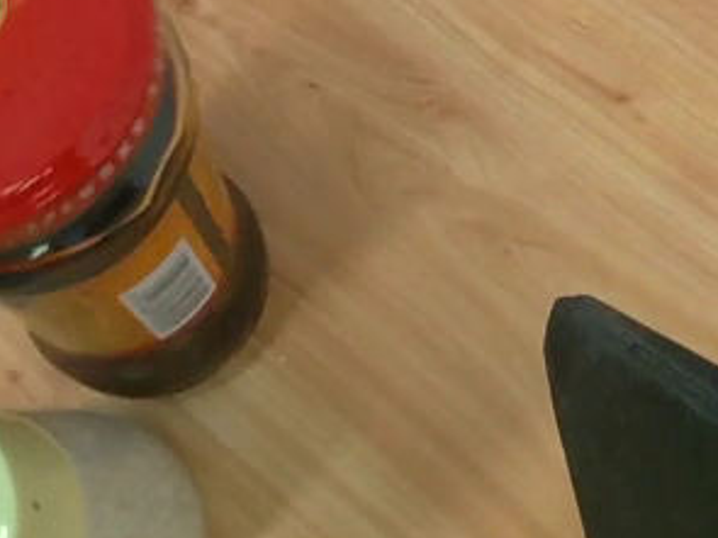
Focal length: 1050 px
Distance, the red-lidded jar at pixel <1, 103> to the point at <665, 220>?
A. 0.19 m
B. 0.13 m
A
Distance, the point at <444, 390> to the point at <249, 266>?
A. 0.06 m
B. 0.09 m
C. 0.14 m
A
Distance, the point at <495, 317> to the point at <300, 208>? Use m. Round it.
0.06 m
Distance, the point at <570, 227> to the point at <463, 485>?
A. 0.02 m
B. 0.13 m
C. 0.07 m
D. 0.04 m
C
